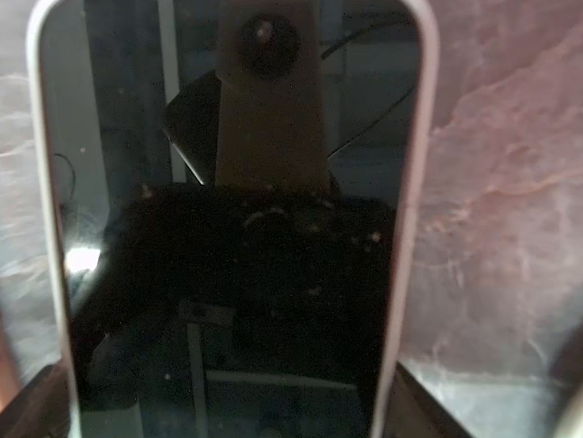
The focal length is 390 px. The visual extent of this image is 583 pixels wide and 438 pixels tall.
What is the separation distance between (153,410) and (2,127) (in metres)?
0.083

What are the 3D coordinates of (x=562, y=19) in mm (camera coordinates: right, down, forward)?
(57, -41, 92)

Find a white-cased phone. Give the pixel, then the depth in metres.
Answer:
(225, 185), 0.092 metres

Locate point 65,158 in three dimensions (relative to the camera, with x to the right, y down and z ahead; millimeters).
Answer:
(-58, -14, 90)

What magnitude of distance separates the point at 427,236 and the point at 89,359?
9.3cm

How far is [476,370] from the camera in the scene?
4.77 inches

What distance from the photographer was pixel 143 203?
93 millimetres

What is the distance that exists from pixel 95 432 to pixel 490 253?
114 millimetres

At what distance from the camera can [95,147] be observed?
89mm

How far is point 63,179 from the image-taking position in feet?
0.301

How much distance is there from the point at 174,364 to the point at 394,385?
53mm

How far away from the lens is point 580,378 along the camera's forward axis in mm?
123

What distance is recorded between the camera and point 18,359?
0.116m

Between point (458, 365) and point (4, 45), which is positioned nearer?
point (4, 45)

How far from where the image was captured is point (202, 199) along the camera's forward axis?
0.305ft

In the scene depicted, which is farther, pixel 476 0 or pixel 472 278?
pixel 472 278

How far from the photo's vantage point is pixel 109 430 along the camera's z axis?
10.8cm
